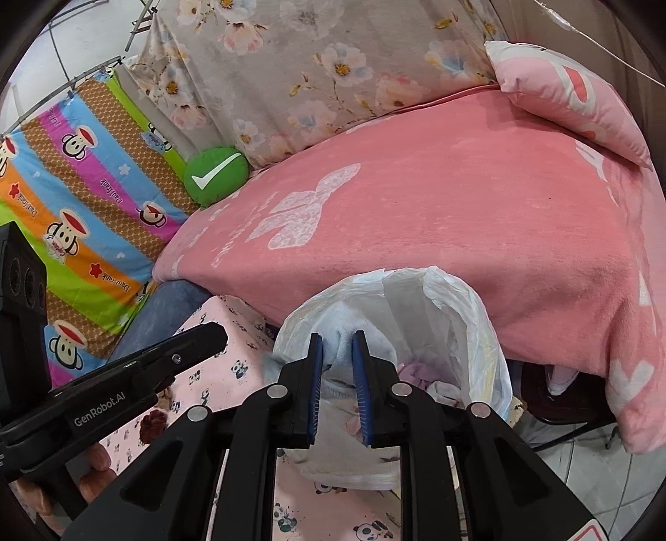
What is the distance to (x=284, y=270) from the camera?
0.419 m

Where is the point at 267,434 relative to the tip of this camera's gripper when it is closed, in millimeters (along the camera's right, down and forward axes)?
(-19, 6, -69)

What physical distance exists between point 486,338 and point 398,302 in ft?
0.458

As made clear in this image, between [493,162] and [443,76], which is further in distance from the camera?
[443,76]

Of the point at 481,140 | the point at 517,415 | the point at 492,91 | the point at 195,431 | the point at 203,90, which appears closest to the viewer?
the point at 195,431

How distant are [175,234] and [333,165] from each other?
0.911 meters

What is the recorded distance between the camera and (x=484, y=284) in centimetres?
24.0

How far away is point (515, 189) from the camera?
0.253 metres

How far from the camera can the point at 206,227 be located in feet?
2.892

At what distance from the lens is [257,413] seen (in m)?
0.066

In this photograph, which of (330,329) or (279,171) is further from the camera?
(279,171)

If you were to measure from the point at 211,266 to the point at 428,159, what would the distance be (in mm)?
540

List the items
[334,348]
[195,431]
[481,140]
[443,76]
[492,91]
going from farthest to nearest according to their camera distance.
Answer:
1. [443,76]
2. [492,91]
3. [481,140]
4. [334,348]
5. [195,431]

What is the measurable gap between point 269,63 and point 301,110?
0.237 meters

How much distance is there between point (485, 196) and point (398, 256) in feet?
0.462

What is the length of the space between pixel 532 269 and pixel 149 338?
966 millimetres

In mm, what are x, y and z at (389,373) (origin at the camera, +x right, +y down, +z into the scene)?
(20, 34, 88)

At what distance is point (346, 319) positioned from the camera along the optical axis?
119 mm

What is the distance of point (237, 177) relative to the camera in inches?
44.63

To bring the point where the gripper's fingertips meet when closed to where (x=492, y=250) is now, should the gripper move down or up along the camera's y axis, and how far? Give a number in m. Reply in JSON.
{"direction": "up", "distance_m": 0.067}

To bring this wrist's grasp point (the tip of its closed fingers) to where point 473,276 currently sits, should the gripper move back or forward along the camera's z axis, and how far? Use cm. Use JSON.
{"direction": "forward", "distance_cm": 11.3}

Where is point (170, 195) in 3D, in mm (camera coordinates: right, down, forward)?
(-817, -418, 1042)

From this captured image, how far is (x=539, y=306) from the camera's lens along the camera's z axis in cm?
21.6

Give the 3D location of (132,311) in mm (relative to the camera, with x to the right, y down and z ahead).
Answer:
(-913, 143, 893)

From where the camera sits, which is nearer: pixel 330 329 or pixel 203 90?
pixel 330 329

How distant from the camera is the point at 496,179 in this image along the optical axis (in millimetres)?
281

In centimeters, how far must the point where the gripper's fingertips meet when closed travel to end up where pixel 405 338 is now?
27.6
